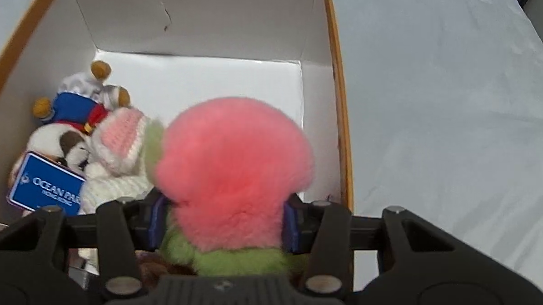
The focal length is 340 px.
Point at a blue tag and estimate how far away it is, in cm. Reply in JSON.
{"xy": [42, 182], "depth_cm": 20.0}
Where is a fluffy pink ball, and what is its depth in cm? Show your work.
Location: (234, 160)
Endpoints: (155, 178), (313, 168)
Span in pixels = sqrt((313 - 155)^2 + (178 - 168)^2) = 158 px
Physical span: about 5.9 cm
Depth = focal length * physical span / span in pixels = 340 * 5.9 / 158 = 12.7 cm
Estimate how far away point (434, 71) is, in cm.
35.3
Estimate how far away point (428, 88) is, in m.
0.34
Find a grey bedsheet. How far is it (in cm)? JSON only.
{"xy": [466, 133], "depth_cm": 30.2}
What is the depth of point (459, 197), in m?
0.26
